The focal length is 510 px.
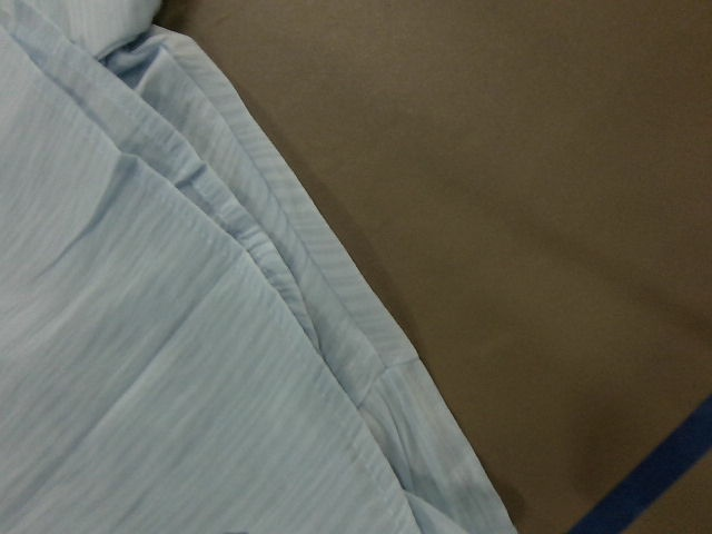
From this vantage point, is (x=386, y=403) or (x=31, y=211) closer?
(x=386, y=403)

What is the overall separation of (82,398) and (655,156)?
0.22 meters

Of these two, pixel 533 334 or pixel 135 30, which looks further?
pixel 135 30

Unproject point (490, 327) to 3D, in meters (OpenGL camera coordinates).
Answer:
(0.042, -0.020, -0.163)

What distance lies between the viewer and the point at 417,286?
170 mm

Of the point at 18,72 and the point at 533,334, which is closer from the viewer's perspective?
the point at 533,334

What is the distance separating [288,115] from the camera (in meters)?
0.19

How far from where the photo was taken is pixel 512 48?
6.54 inches

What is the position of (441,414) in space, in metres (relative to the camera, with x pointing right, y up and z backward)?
(0.027, -0.048, -0.165)

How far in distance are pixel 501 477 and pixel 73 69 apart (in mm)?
217

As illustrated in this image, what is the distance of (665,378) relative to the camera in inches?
5.85

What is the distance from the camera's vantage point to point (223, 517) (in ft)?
0.59

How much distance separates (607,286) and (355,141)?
0.307 feet

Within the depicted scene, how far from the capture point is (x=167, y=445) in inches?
7.41

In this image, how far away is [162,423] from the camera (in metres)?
0.19

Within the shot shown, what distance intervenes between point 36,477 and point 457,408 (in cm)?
16.5

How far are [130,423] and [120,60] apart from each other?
13.9 cm

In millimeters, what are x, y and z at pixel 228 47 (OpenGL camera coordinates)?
(-49, 83, -195)

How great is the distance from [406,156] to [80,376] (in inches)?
5.84

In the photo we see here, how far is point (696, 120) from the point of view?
150mm

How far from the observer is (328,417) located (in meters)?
0.17
